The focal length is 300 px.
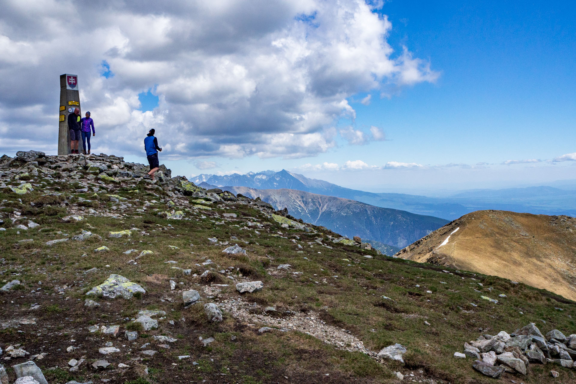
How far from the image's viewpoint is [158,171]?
3969 centimetres

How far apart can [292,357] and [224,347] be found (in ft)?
7.39

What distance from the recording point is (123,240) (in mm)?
18500

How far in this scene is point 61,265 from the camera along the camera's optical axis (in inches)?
556

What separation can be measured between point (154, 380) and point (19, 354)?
11.4ft

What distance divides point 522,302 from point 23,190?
37921 mm

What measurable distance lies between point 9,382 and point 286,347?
7.20 meters

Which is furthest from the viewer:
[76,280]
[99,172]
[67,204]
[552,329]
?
[99,172]

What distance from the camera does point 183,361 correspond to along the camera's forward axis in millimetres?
8672

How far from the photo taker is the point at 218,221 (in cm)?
3009

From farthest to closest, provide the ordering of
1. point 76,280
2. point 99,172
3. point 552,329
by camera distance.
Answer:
point 99,172 → point 552,329 → point 76,280

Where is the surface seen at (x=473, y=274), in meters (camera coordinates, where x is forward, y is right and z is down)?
(29.86, 18.43, 8.22)

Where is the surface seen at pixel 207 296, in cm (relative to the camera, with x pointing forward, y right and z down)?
(1338, -358, 465)

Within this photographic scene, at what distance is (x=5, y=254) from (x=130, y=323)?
9.13 m

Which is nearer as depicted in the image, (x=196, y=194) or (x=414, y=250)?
(x=196, y=194)

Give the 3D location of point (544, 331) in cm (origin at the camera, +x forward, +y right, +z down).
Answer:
(1641, 1400, 765)

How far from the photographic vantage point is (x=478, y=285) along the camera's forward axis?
936 inches

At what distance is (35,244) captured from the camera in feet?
50.8

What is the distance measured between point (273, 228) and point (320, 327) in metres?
21.3

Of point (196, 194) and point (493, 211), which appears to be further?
point (493, 211)

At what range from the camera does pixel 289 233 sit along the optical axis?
3253 centimetres

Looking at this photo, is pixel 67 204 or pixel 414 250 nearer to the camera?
pixel 67 204

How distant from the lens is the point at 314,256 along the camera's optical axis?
80.0 feet
